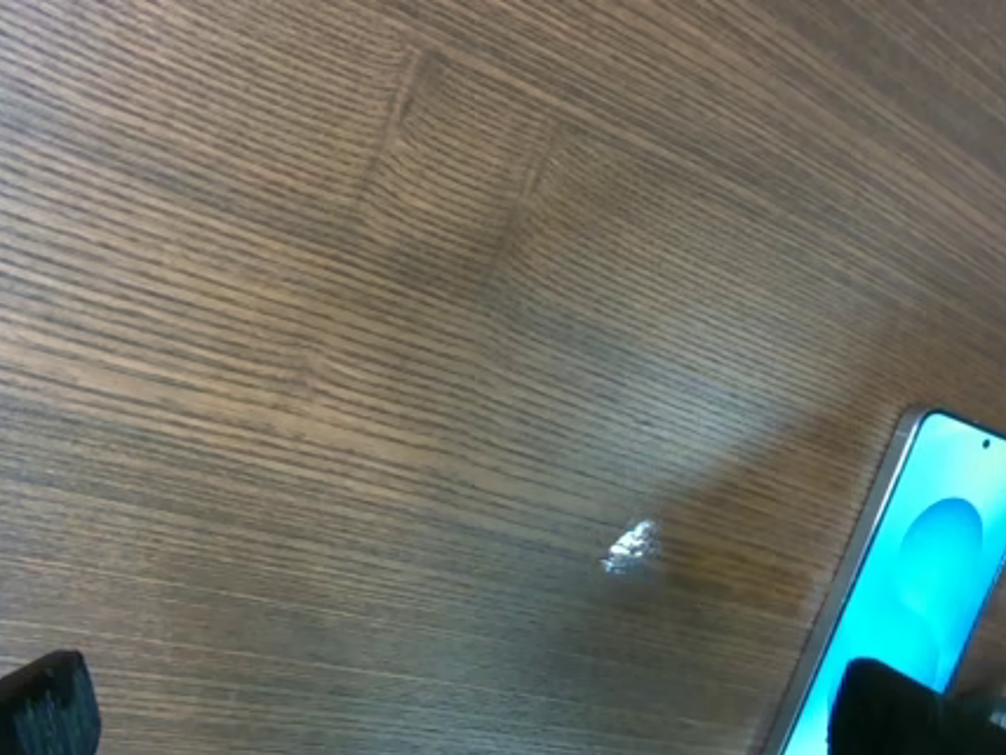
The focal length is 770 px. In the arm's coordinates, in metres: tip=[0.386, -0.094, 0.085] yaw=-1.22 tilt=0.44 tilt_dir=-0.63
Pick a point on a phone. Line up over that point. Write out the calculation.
Phone: at (957, 473)
Going straight down, the gripper lands at: (325, 480)
Error right in the image ≈ 0.211 m
Error up in the image ≈ -0.017 m
Image right, in the arm's axes = (cos(yaw), sin(yaw)) = (cos(-1.22), sin(-1.22)) = (0.344, -0.939)
Image up, in the arm's axes = (-sin(yaw), cos(yaw)) = (0.939, 0.344)
Move = error right * image right + error up * image up = 0.211 * (0.344, -0.939) + (-0.017) * (0.939, 0.344) = (0.057, -0.204) m
Target = tip + move = (0.386, -0.094) + (0.057, -0.204) = (0.443, -0.298) m
Length of the move = sqrt(0.057^2 + (-0.204)^2) = 0.212 m
Lined up already (within 0.02 m)? 0.212 >= 0.02, so no
